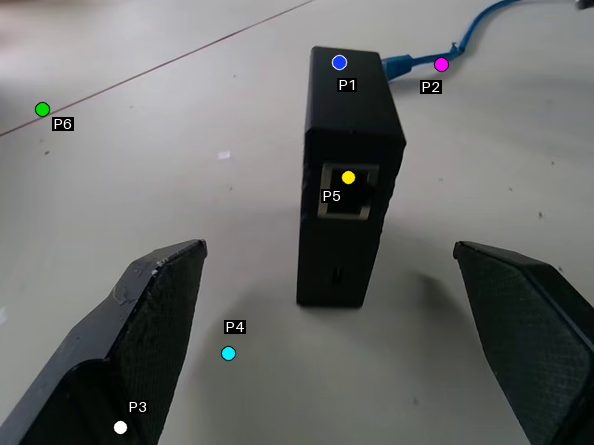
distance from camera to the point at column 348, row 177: 8 cm.
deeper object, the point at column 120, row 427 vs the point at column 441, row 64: The point at column 441, row 64.
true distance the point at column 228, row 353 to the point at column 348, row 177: 6 cm.
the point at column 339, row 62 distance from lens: 10 cm.
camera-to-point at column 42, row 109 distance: 20 cm.
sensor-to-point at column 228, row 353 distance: 10 cm.
